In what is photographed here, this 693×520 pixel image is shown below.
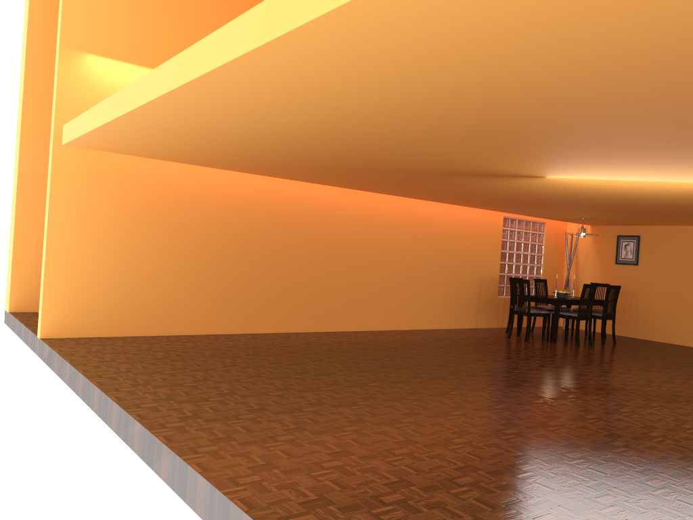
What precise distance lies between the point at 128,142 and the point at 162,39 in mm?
1791

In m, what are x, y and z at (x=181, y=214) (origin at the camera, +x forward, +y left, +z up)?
(6.18, 1.70, 0.47)

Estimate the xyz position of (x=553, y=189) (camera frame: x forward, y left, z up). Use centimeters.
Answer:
(575, -199, 67)

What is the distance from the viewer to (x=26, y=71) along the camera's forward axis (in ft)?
23.2

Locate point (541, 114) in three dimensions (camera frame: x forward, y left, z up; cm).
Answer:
(296, -96, 72)

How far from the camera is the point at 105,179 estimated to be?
5722 mm

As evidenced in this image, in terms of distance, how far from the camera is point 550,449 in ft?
10.5

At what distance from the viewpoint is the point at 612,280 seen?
9486mm

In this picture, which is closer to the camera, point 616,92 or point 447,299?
point 616,92

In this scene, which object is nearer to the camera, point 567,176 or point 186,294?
point 567,176

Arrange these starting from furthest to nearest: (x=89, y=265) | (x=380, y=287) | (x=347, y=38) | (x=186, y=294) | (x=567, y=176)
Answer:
(x=380, y=287)
(x=186, y=294)
(x=89, y=265)
(x=567, y=176)
(x=347, y=38)

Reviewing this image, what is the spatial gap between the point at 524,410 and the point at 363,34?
9.40ft

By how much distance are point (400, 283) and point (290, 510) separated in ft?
19.4

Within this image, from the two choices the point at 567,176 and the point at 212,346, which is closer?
the point at 567,176

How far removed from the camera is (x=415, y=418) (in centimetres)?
361

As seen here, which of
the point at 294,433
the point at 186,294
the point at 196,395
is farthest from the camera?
the point at 186,294

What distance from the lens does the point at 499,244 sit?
9171 millimetres

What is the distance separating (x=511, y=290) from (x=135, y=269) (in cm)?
518

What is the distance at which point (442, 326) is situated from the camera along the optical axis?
28.0 feet

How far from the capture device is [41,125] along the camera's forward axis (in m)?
7.19

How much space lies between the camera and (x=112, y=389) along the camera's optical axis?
380cm

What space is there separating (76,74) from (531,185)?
4.32m

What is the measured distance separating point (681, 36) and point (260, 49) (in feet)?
4.75
